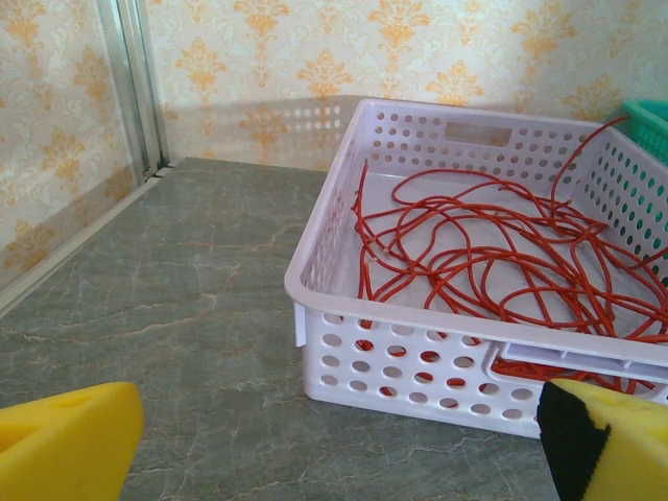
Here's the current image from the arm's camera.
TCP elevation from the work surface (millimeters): 109
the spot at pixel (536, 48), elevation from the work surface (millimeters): 141
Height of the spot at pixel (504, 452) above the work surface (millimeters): 0
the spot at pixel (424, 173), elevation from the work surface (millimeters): 17
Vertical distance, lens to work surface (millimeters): 190
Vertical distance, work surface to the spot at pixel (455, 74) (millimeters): 111
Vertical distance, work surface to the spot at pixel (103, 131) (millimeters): 36
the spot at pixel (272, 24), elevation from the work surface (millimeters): 144
